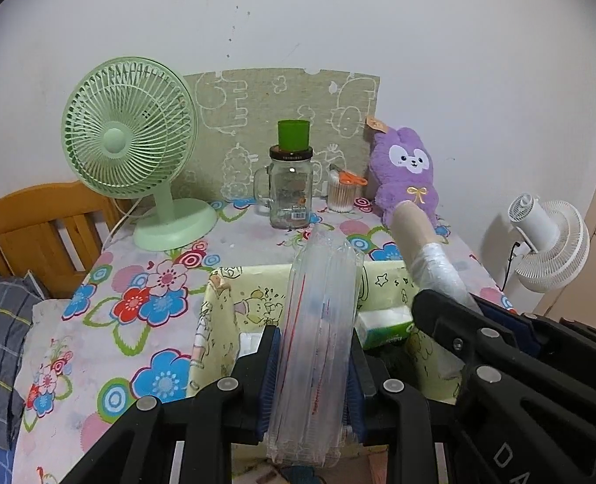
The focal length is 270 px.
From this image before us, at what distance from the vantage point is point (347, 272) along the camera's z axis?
121 millimetres

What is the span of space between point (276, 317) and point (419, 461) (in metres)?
0.231

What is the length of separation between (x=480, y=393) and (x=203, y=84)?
58.1 centimetres

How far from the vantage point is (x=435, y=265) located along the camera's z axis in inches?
4.37

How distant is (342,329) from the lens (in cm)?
10.1

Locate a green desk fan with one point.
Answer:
(129, 142)

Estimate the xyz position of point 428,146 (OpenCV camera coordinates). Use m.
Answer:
(0.301, -0.229, 0.553)

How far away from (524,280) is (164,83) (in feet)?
2.951

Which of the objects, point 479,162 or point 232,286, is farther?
point 479,162

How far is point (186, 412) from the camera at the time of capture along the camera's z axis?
0.206 feet

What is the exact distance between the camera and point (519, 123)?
19.88 inches

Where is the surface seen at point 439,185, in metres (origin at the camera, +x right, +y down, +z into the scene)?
(0.358, -0.151, 0.609)

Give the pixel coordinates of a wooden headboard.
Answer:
(37, 225)

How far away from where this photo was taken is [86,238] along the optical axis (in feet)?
1.828

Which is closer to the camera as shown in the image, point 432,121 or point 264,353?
point 264,353

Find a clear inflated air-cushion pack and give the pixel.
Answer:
(320, 330)

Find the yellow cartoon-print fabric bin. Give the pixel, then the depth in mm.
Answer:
(221, 309), 229 mm

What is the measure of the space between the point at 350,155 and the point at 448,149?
0.820 feet

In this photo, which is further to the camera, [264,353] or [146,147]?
[146,147]

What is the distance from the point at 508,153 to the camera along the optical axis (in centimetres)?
55.7

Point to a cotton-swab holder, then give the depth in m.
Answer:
[342,192], 0.518 m

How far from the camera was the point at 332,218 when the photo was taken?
51.6 cm
